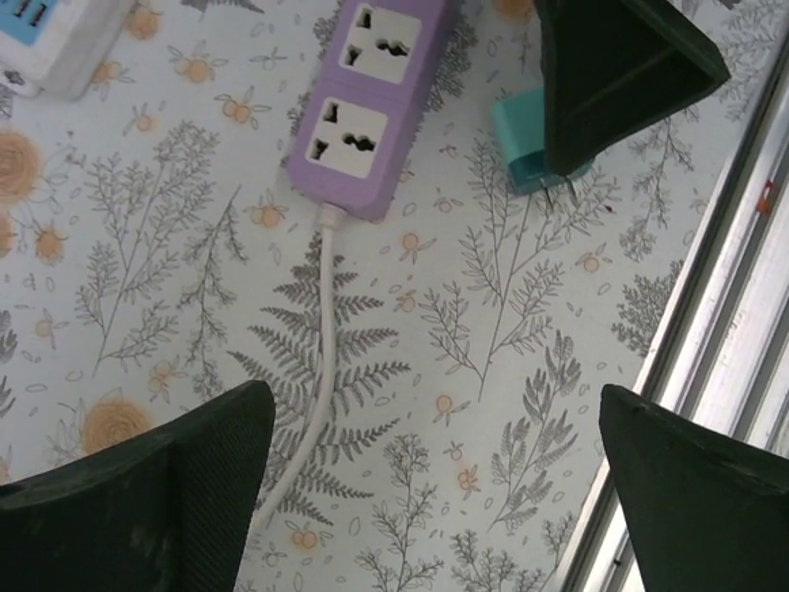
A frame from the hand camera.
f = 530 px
If the plug stays put and the strip is nudged so they touch, which way is the strip nudged, right or left, as the camera sees it?
1: right
2: left
1
Suppose someone mistakenly exchanged the positions of the strip and the plug. Would the strip end up on the left or right of the plug from this camera's view?
1: right
2: left
1
